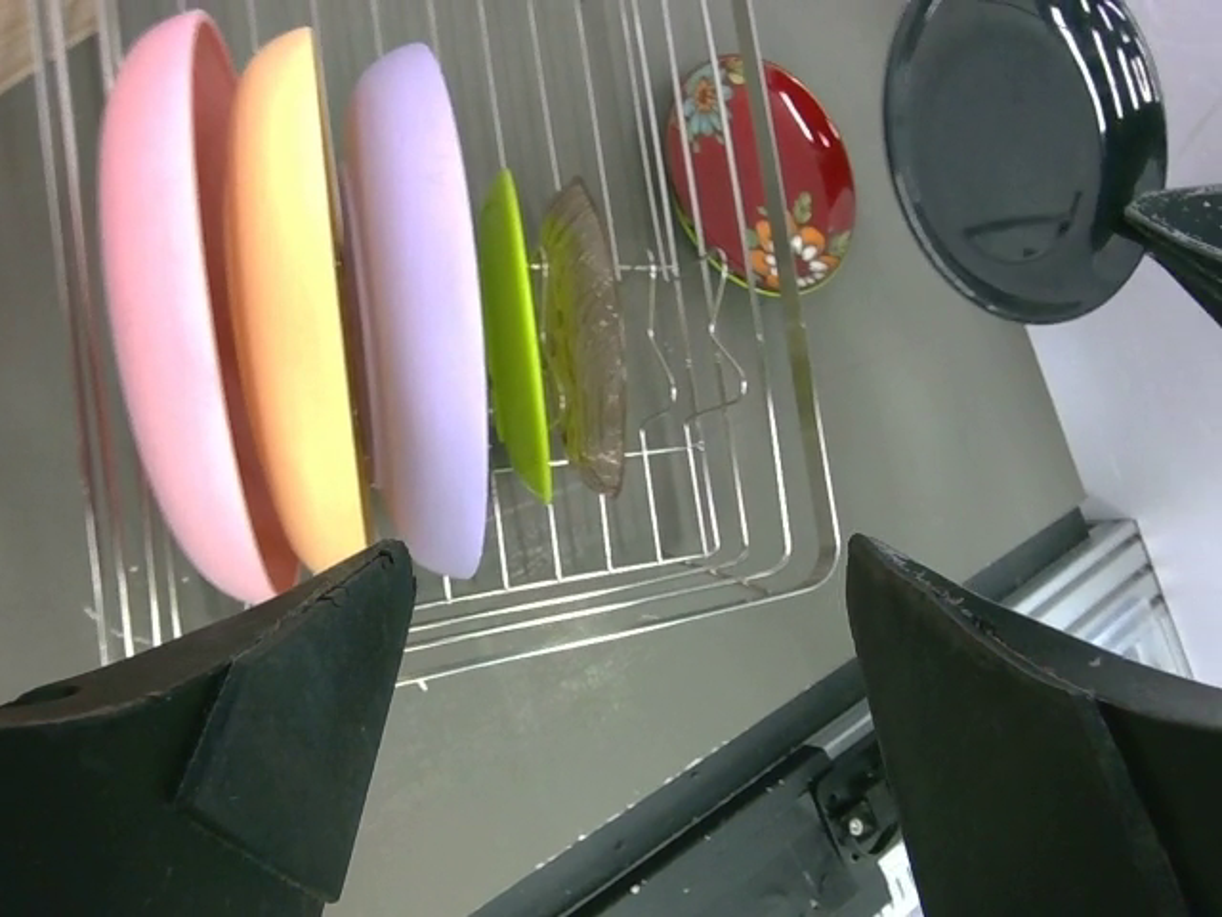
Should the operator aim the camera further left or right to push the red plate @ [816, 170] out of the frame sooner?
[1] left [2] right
1
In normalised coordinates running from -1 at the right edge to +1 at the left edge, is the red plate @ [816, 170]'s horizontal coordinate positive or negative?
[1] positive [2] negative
2
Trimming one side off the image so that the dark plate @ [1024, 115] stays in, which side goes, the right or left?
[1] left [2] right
1
